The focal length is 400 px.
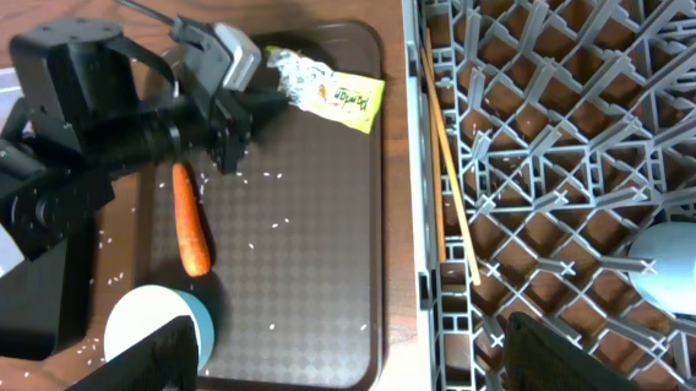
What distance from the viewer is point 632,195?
0.937 feet

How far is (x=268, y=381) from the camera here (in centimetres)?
42.7

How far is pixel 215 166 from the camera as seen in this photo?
47.6 cm

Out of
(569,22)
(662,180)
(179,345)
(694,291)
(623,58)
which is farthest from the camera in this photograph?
(569,22)

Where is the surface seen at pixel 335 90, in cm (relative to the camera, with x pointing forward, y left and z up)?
(44.2, 1.4, 11.6)

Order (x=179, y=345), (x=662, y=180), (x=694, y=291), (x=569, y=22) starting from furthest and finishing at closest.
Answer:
(x=569, y=22)
(x=662, y=180)
(x=694, y=291)
(x=179, y=345)

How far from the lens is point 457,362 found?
14.96 inches

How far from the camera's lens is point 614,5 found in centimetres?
31.9

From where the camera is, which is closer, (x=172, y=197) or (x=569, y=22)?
(x=569, y=22)

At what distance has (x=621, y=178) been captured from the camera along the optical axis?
1.174 ft

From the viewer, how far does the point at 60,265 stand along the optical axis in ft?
1.695

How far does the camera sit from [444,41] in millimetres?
419

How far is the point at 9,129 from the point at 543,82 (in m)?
0.430

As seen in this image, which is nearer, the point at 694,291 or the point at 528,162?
the point at 694,291

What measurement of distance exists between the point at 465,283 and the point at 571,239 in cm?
10.4

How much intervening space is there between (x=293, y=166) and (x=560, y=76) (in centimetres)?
28.7

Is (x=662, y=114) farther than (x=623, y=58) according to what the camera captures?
Yes

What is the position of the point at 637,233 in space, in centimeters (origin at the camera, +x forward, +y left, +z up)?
(34.3, -25.5, -3.3)

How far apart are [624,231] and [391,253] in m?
0.215

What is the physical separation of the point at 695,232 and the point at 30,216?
18.24 inches

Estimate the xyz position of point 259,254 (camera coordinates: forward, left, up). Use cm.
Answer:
(44.8, 10.0, -6.6)

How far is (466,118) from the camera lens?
15.87 inches

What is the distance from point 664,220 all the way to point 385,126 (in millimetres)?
272
